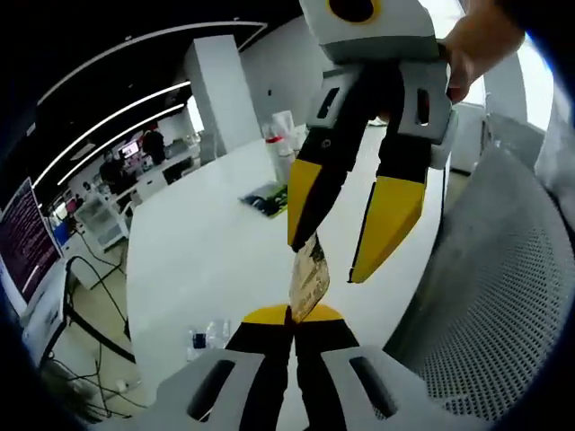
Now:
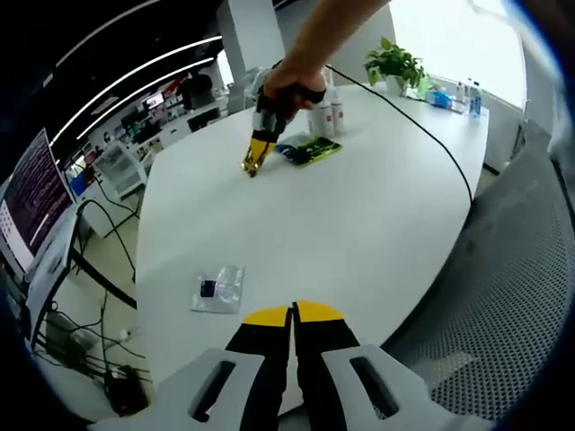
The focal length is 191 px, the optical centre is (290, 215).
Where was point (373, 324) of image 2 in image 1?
hidden
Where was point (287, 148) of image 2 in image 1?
[258, 199]
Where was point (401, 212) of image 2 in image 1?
hidden
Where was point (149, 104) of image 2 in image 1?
[125, 153]
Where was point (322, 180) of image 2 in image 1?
hidden
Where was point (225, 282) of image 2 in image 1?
[215, 334]
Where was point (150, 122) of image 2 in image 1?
[127, 172]
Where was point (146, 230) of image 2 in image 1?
[134, 287]
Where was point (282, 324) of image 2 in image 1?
on the gripper
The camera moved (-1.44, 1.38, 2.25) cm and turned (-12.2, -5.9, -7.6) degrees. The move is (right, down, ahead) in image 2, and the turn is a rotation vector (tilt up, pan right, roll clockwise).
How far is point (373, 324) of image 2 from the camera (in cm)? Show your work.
Same point in image 1: hidden, so can't triangulate
Estimated depth ≈ 14.2 cm
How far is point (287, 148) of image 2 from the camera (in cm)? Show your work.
Same point in image 1: (258, 199)
Lens distortion: small
Corrected for the turn = (258, 199) rotated by (12.2, 5.9, 7.6) degrees = (282, 154)
Shift in y = 154 − 148 = 6 px, too small to triangulate
Estimated depth ≈ 41.8 cm
